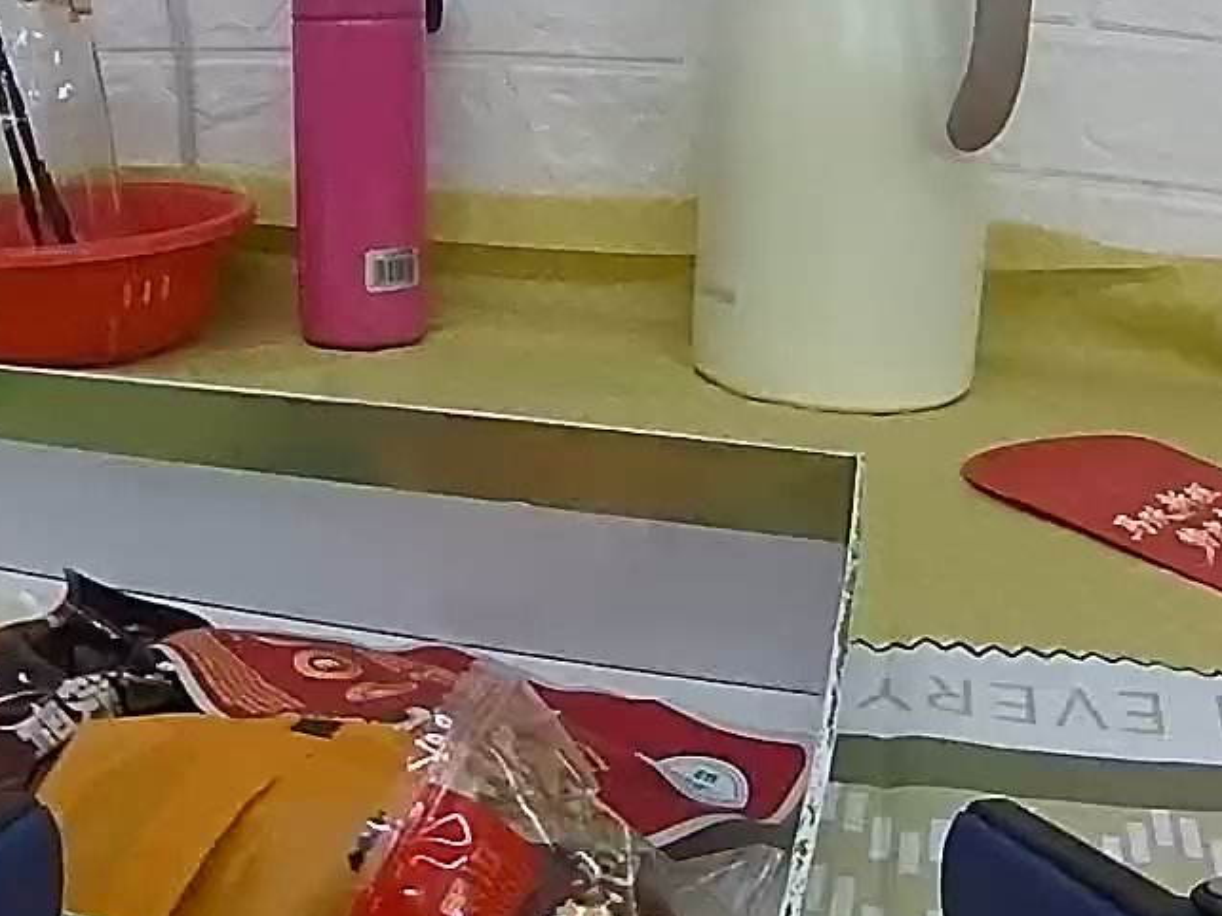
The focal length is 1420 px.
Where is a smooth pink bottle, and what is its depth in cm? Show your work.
Location: (358, 135)
Edges: (293, 139), (428, 139)
Apparent size = 428 − 293 = 135 px
Real size ≈ 6.4 cm
Depth = focal length × real size ÷ apparent size = 1420 × 6.4 ÷ 135 = 67.3 cm
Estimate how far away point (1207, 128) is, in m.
0.632
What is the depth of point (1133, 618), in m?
0.408
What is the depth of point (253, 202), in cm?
70.4
